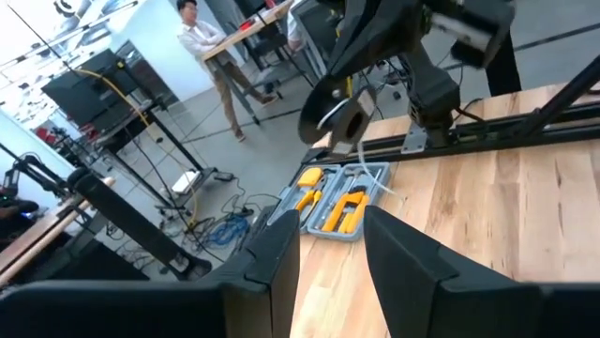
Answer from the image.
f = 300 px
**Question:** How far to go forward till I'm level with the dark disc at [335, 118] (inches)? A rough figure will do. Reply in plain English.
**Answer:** The along-axis distance from the fingertips to the dark disc at [335, 118] works out to 6 inches.

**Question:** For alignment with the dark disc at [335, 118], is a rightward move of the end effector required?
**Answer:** yes

